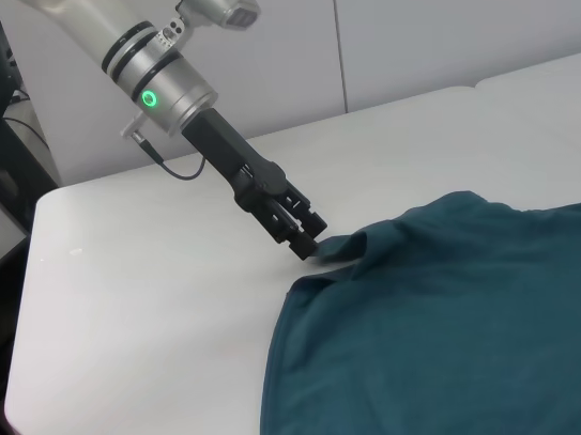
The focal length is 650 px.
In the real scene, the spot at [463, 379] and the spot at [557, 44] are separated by 62.3 centimetres, point to point.
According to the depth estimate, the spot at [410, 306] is 52.1 centimetres from the camera.
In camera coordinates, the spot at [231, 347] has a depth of 52.0 centimetres.
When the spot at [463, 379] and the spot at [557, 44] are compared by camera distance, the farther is the spot at [557, 44].
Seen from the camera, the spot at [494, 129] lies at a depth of 76.5 centimetres.
